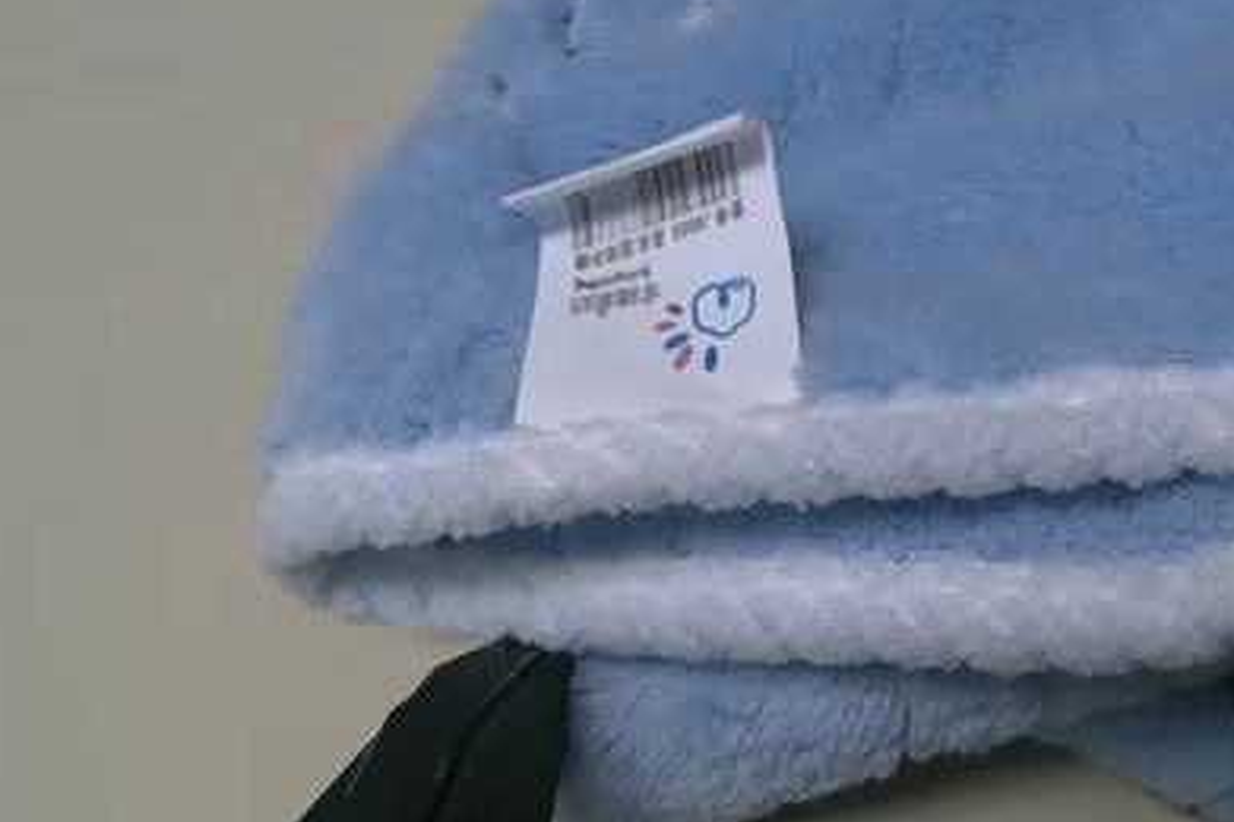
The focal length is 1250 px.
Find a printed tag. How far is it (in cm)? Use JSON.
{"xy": [656, 263], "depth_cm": 12.4}
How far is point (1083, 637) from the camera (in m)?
0.102
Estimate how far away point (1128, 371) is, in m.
0.103
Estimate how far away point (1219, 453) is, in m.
0.102
